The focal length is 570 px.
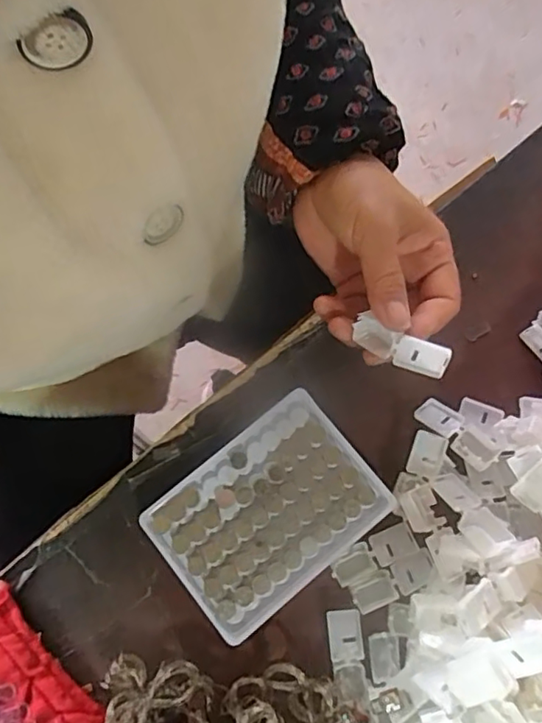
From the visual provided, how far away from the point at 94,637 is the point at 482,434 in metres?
0.272

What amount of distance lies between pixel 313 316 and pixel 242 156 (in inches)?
4.72

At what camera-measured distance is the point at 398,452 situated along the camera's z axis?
0.368m

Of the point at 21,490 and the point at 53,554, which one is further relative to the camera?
the point at 21,490

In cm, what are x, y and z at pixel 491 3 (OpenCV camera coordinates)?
(51.3, -83.4, 131.9)

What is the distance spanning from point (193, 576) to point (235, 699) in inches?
2.91

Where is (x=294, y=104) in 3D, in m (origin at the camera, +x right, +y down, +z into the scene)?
(0.014, -0.154, 0.340)

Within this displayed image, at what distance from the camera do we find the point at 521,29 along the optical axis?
129.0cm

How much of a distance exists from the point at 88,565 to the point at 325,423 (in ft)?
0.568

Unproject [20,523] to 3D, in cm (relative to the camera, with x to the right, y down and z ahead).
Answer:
(-20.5, 13.3, 46.5)

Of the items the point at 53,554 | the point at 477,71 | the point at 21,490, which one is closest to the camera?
the point at 53,554

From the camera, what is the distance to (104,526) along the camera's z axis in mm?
358

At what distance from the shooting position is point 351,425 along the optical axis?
0.374 metres

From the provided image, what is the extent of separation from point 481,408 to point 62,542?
28.1cm

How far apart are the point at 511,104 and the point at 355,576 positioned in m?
1.236

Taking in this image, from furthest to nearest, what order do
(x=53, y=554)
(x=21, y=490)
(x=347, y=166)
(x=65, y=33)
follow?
(x=21, y=490), (x=53, y=554), (x=347, y=166), (x=65, y=33)

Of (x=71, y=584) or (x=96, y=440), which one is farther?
(x=96, y=440)

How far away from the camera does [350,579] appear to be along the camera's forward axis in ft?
1.136

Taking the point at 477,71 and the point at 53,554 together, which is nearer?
the point at 53,554

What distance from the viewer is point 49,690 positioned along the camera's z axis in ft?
1.094

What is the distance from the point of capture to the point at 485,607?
299 mm

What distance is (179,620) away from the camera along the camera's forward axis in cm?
34.5

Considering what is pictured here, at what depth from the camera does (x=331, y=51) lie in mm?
350
